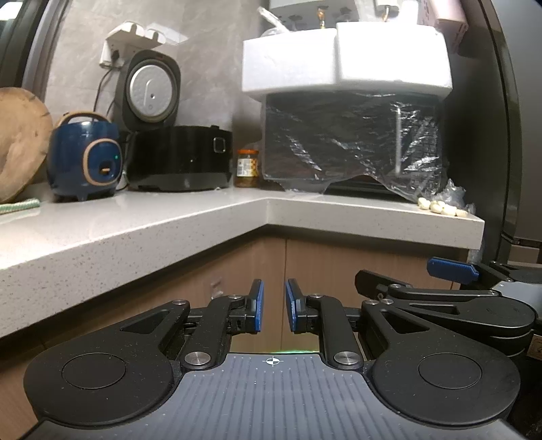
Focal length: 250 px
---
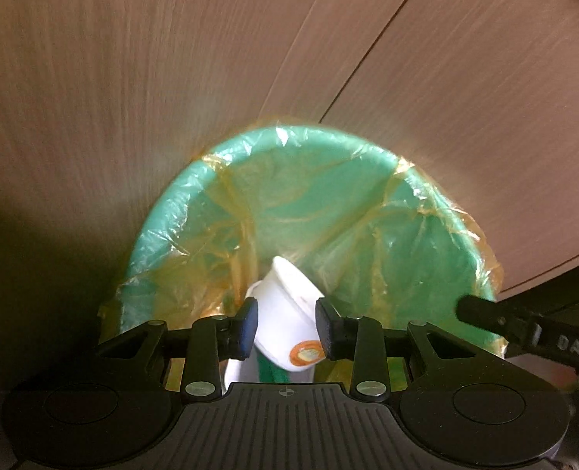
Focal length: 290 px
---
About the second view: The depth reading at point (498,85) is 6 inches.
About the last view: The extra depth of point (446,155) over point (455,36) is 3 inches.
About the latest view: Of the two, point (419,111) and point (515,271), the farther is point (515,271).
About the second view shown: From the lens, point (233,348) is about 4 inches away.
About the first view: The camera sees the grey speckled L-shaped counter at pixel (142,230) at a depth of 9 inches.
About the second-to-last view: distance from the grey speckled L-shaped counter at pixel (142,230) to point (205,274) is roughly 6 inches
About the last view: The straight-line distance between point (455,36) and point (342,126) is 5 inches.
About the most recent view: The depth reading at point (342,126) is 10 inches.
